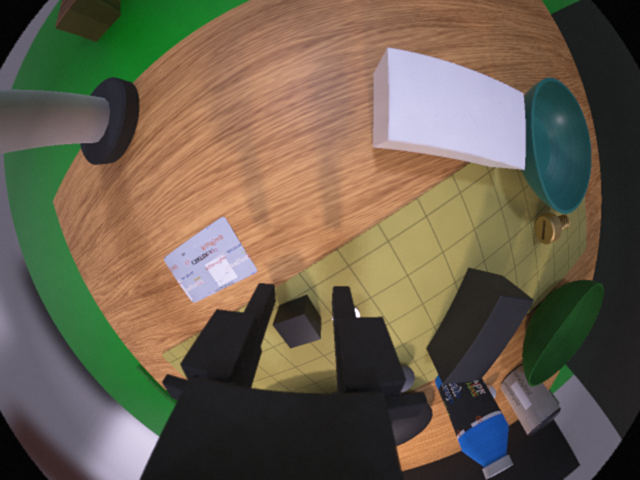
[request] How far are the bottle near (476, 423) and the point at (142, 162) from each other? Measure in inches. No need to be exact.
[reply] 16 inches
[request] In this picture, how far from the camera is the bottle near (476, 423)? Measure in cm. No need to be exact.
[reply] 13 centimeters
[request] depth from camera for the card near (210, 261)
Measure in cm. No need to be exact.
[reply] 18 centimeters
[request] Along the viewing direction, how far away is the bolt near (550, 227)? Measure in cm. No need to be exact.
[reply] 13 centimeters
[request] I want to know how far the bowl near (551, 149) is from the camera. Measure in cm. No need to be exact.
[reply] 13 centimeters
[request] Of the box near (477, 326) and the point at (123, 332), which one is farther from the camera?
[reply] The point at (123, 332)
